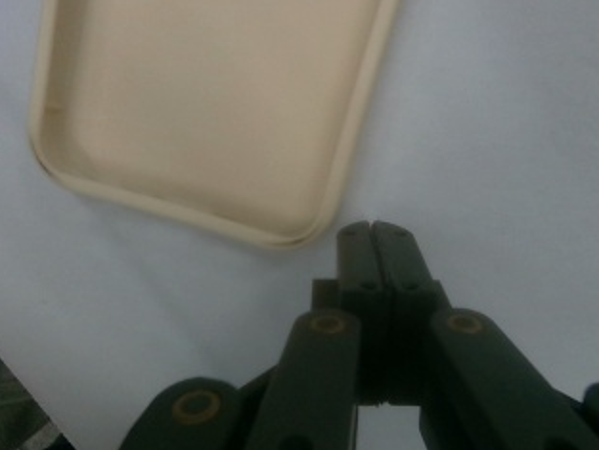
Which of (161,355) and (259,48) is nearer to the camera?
(259,48)

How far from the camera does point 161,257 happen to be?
12.6 centimetres

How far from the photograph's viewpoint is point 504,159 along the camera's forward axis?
0.109 meters

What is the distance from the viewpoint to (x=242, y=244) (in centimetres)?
12.2

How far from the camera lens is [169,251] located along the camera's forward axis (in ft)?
0.410

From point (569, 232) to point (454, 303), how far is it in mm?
37

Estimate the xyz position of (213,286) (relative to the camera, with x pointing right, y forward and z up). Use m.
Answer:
(-0.025, 0.125, -0.018)

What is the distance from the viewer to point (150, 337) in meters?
0.131

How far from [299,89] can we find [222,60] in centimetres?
2.2

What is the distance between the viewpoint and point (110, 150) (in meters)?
0.122

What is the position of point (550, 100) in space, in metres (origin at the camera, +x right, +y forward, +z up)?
(0.067, 0.106, 0.033)

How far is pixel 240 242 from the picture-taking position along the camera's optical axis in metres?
0.121

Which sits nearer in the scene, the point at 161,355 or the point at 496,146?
the point at 496,146

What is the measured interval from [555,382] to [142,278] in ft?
0.414

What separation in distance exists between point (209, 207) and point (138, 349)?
5.1 centimetres

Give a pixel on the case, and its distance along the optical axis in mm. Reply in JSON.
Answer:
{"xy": [205, 102], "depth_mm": 115}

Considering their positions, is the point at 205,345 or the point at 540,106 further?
the point at 205,345

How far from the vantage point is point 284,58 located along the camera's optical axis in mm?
110
